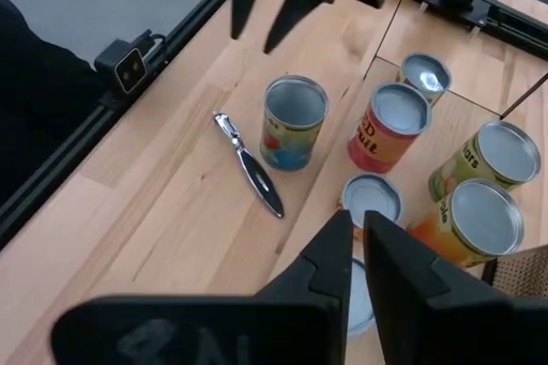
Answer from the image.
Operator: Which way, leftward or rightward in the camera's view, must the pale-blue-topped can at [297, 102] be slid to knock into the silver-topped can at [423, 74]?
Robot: Rightward
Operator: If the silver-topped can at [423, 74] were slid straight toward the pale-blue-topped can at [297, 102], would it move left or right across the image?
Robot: Left
